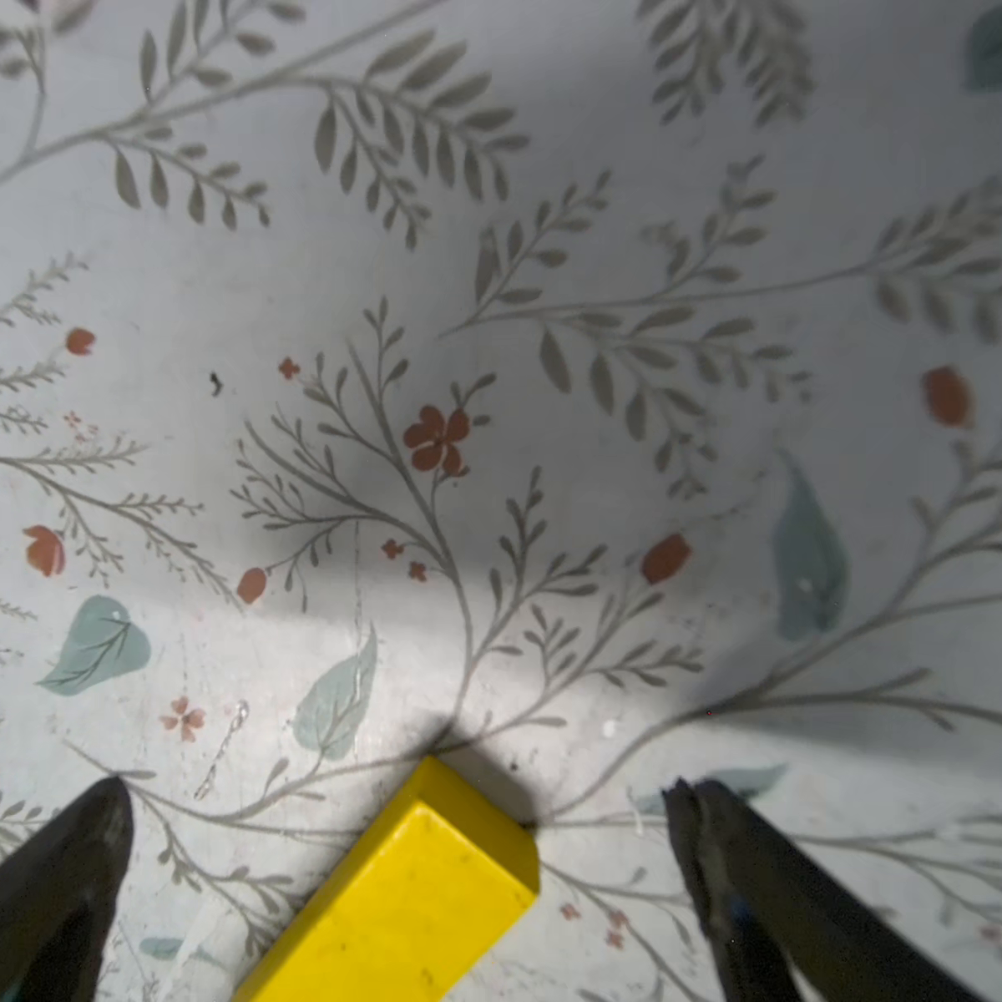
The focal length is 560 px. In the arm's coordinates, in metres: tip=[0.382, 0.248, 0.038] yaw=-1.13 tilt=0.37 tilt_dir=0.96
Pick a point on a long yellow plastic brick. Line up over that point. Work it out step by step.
Long yellow plastic brick: at (430, 888)
Spot straight below the gripper: (443, 732)
Error right in the picture ≈ 0.000 m
Error up in the picture ≈ -0.023 m
Picture right, in the arm's axes = (cos(yaw), sin(yaw)) = (cos(-1.13), sin(-1.13)) = (0.427, -0.904)
Picture up, in the arm's axes = (-sin(yaw), cos(yaw)) = (0.904, 0.427)
Move = error right * picture right + error up * picture up = 0.000 * (0.427, -0.904) + (-0.023) * (0.904, 0.427) = (-0.021, -0.010) m
Goal = tip + move = (0.382, 0.248) + (-0.021, -0.010) = (0.361, 0.238) m
Length of the move = sqrt((-0.021)^2 + (-0.010)^2) = 0.023 m
Lined up before the move (within 0.02 m)? 0.023 >= 0.02, so no
